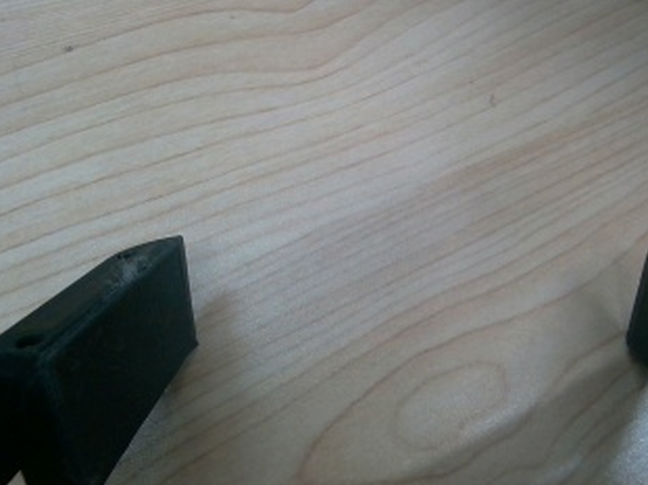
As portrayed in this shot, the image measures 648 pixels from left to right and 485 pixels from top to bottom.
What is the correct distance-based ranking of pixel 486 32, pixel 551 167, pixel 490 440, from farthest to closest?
1. pixel 486 32
2. pixel 551 167
3. pixel 490 440

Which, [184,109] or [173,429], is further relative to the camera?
[184,109]

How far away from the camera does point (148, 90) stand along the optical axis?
131 millimetres

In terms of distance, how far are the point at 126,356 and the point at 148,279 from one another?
0.041 feet

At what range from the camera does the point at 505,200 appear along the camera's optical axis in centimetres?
10.8

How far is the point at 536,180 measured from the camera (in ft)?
0.359

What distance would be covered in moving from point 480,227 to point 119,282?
76 millimetres

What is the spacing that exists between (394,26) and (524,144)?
55 mm

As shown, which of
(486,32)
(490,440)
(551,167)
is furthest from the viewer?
(486,32)

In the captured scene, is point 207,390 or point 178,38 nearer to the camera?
point 207,390

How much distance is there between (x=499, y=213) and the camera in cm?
10.7

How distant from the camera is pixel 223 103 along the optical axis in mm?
127

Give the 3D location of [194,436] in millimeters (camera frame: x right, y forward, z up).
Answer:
(-25, 92, -38)

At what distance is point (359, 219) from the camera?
0.109 meters

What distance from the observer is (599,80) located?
0.397 ft

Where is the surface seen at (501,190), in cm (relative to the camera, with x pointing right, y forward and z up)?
(4.4, 10.9, 1.3)

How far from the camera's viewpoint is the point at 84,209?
0.381 feet

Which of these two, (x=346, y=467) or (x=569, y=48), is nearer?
(x=346, y=467)

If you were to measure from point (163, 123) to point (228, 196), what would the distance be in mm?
30

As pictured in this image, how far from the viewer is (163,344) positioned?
0.081m

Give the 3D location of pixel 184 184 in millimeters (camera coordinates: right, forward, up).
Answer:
(-35, 117, 15)

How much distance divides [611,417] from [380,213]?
0.216 feet

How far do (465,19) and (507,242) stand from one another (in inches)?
2.96
